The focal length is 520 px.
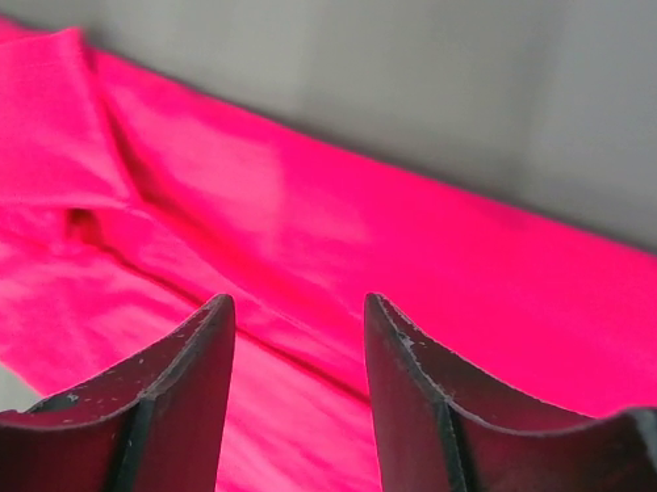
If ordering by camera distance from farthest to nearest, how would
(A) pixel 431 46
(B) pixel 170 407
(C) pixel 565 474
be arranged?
1. (A) pixel 431 46
2. (B) pixel 170 407
3. (C) pixel 565 474

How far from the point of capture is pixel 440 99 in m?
0.202

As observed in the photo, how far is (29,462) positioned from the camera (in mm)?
44

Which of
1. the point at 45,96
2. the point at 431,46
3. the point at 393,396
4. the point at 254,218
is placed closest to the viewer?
the point at 393,396

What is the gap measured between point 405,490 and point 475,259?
0.123 m

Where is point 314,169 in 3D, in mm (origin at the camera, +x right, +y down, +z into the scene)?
(-6, -33, 225)

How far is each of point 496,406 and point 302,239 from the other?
164 mm

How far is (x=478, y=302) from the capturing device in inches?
7.99

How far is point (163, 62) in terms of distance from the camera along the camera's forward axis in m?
0.259

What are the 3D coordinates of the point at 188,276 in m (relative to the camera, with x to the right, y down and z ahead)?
(-0.073, 0.016, 0.266)

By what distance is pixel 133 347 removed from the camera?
0.286 m

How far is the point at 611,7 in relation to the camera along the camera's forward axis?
17.3 centimetres

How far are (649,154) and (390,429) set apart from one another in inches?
5.34

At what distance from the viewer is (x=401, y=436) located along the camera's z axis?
3.76 inches

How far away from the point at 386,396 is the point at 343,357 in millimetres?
124

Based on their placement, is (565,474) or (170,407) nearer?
(565,474)

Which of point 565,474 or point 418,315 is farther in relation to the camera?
point 418,315

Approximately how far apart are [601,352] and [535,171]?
0.227 feet

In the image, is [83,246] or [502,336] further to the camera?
[83,246]

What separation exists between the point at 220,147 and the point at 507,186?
0.133 metres

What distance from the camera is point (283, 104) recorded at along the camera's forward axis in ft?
0.761

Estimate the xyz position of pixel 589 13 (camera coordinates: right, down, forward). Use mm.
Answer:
(89, -80, 176)

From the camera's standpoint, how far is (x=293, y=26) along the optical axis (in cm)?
22.5
